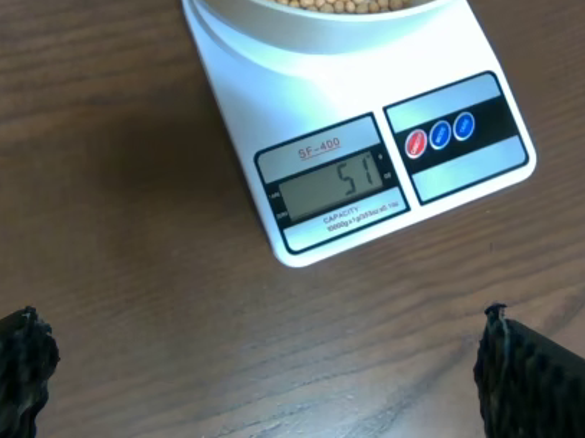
Input: How far is the display from where the picture was taken? Round it.
Output: 9 in
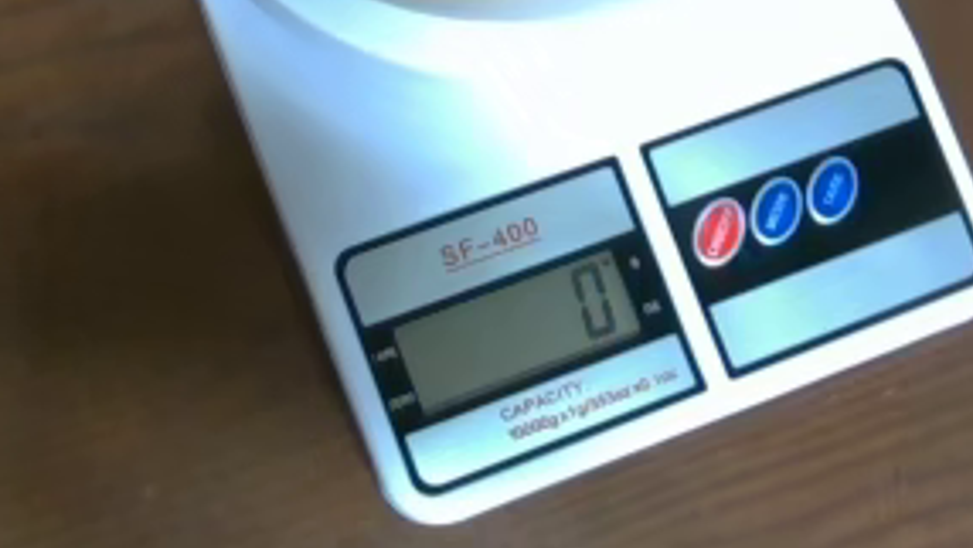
Input: How far is the display from where the picture was taken? Round it.
Output: 9 in
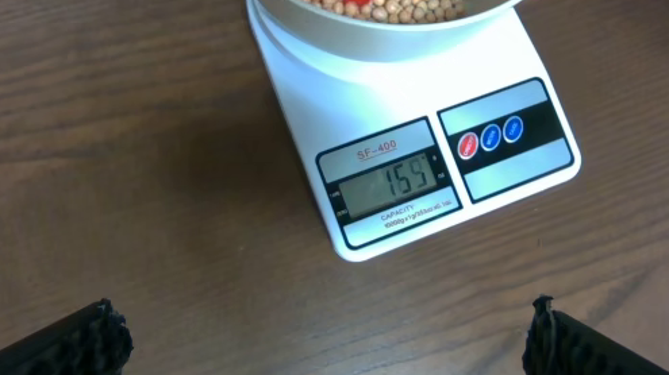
Input: How far is the display from where the picture was taken? Round it.
Output: 9 in
